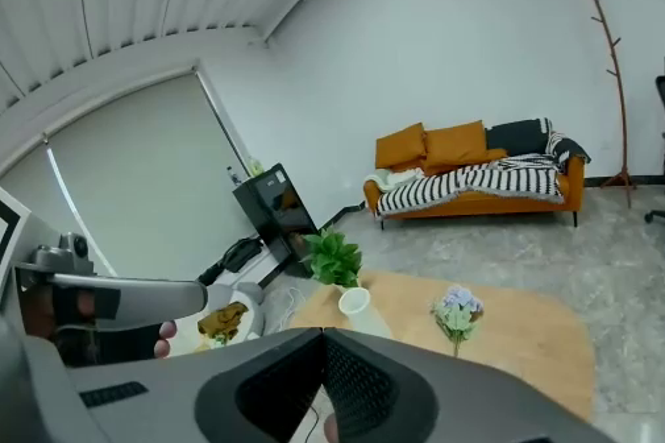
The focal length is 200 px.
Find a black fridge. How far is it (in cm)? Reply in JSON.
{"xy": [269, 199], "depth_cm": 164.6}
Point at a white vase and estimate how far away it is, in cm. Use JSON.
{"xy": [354, 302], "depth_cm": 48.4}
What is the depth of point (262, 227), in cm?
182.8
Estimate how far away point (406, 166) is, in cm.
181.8
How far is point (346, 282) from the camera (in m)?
0.697
